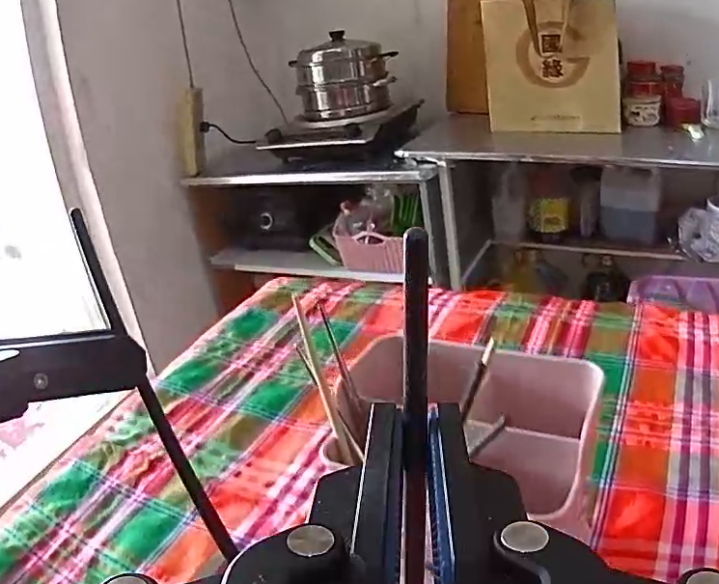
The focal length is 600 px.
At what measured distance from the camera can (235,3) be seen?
1630mm

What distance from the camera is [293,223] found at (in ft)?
5.347

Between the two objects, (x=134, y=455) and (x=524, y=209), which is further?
(x=524, y=209)

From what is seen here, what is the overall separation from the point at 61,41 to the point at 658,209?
1.534 metres

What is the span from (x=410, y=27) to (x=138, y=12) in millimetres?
764

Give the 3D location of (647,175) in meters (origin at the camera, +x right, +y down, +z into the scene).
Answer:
(0.718, -0.291, 1.346)

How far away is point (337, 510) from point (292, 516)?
369 mm

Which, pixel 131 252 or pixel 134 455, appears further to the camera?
pixel 131 252

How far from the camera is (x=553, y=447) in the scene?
299mm

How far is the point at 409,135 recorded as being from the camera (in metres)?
1.560

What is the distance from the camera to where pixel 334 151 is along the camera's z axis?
4.508ft

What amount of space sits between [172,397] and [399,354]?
0.316 m

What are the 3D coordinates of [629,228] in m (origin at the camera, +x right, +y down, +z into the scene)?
(0.696, -0.163, 1.420)

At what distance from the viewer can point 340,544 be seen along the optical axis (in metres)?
0.079

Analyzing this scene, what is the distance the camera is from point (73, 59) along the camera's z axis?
4.016ft

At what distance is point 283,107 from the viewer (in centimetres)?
184.1

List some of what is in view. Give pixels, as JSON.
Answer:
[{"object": "black chopstick", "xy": [161, 426]}]

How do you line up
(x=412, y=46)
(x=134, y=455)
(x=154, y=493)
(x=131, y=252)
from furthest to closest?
1. (x=412, y=46)
2. (x=131, y=252)
3. (x=134, y=455)
4. (x=154, y=493)
